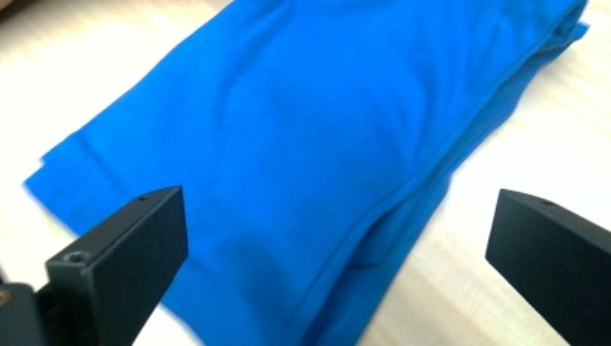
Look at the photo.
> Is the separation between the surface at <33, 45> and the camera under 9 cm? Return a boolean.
false
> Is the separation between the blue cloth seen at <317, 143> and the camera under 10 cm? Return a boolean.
false
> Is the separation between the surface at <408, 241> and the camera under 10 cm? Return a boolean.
false
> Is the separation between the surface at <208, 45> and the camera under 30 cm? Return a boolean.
true
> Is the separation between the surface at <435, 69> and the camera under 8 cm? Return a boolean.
false
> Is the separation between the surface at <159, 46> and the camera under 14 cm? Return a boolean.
false
